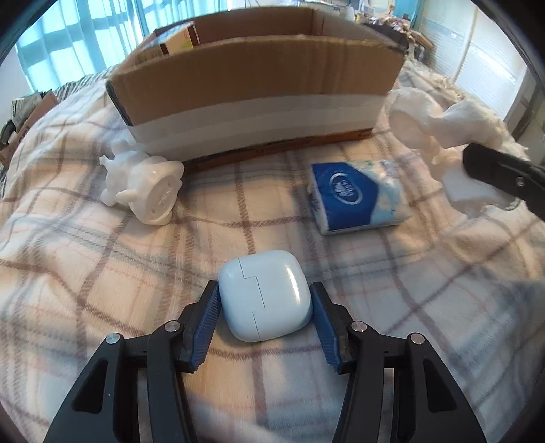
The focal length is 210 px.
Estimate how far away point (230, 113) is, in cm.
12.2
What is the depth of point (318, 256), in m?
0.14
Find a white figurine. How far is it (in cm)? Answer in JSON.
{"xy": [146, 191], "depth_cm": 11.5}
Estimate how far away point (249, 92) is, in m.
0.11
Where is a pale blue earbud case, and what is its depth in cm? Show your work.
Position in the image: (265, 295)
Edge pixels: (222, 306), (308, 285)
Span in pixels = √((308 - 222)² + (306 - 285)²) = 89 px
Real span ≈ 4.6 cm
Distance from the camera = focal length · real span / span in pixels = 210 · 4.6 / 89 = 10.9 cm
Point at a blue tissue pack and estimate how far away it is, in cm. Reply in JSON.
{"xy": [354, 198], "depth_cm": 13.2}
